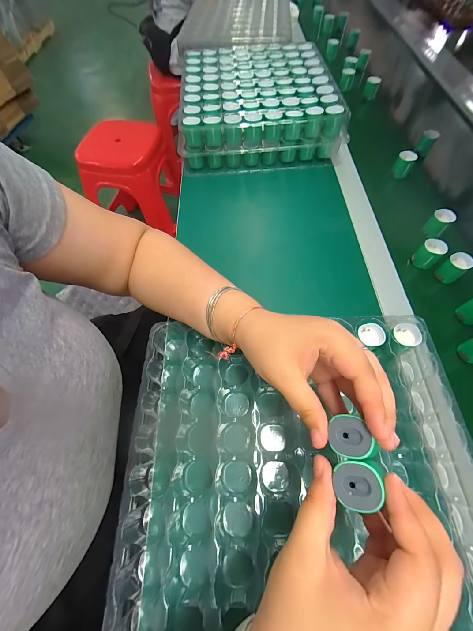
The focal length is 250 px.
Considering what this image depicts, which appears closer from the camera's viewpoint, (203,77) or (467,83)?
(203,77)

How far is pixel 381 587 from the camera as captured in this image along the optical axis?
0.130 meters

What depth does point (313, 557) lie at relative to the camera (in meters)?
0.152

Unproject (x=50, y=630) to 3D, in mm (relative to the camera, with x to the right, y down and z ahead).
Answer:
(-198, 335, 271)

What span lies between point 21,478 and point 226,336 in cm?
18.6

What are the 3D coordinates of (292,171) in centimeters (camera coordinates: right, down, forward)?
(10.5, -27.1, 48.1)

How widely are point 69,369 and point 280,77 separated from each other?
631mm

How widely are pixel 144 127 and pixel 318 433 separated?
4.098ft

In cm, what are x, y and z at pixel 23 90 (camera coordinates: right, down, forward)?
(-129.7, -137.0, 155.3)

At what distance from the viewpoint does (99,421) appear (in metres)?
0.229

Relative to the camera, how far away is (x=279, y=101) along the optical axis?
18.05 inches

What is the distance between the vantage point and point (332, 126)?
1.484 feet

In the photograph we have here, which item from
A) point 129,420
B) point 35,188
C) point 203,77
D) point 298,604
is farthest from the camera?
point 203,77

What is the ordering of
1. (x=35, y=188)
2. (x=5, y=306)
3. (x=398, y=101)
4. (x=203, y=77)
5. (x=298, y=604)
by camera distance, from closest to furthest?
(x=298, y=604)
(x=5, y=306)
(x=35, y=188)
(x=203, y=77)
(x=398, y=101)

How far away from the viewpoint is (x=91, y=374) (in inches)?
9.21

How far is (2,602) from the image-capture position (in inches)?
5.98

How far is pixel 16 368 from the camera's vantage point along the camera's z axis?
0.186 meters

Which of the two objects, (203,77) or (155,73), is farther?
(155,73)

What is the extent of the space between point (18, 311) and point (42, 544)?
0.165m

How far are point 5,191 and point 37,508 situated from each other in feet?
0.744

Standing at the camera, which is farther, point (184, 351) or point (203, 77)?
point (203, 77)

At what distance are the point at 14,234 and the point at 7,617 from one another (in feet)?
0.841

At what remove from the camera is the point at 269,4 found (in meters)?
0.826
